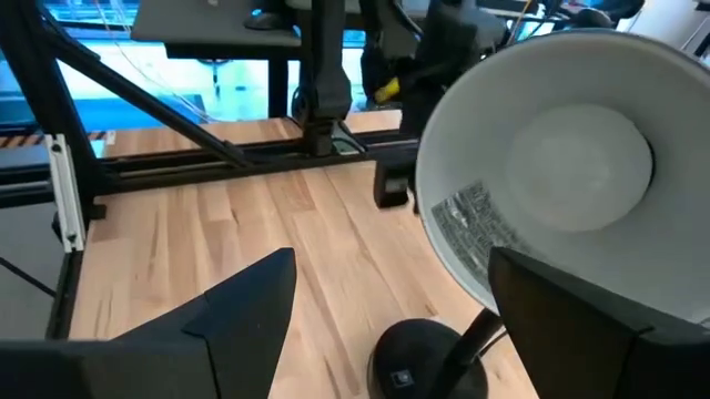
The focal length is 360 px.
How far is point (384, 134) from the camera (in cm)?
79.0
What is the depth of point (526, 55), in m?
0.15
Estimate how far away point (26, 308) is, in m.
0.40
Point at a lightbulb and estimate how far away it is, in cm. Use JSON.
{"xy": [585, 152], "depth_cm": 17.8}
